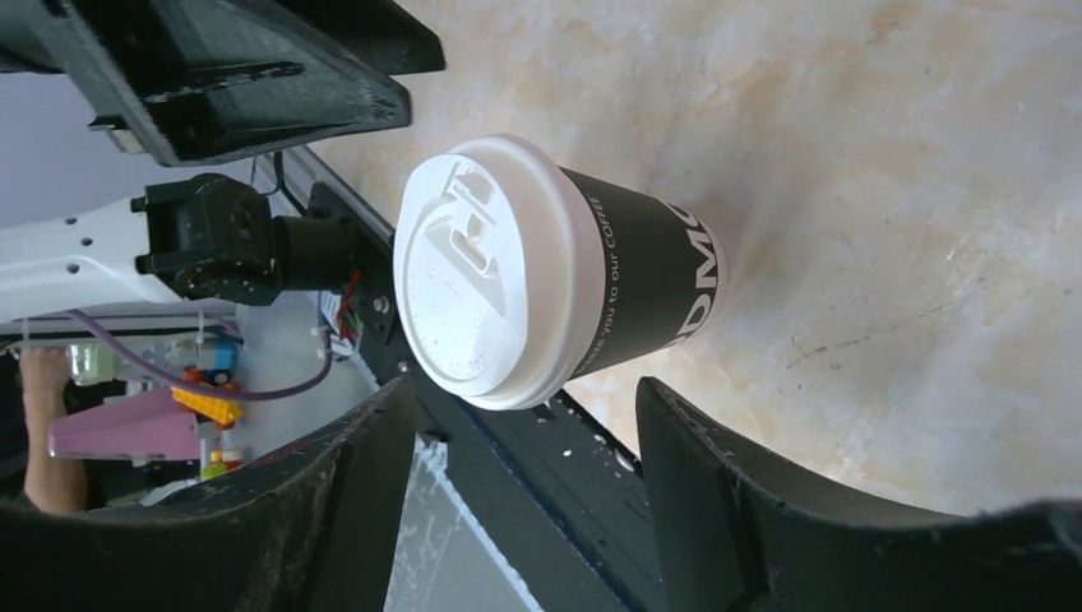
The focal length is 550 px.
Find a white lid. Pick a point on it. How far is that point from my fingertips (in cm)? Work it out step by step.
Where the fingertips would meet: pixel (526, 386), depth: about 14.9 cm
White lid: pixel (494, 290), depth: about 16.4 cm
Forward = object depth - fingertip depth = 16.4 - 14.9 = 1.5 cm
Right of the fingertips: about -1.0 cm
Down from the fingertips: about -2.6 cm
Straight-line distance = sqrt(forward^2 + right^2 + down^2) = sqrt(1.5^2 + (-1.0)^2 + (-2.6)^2) = 3.2 cm
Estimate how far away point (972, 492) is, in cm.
17.8
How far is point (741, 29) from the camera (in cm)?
22.9
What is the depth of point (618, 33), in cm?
27.6
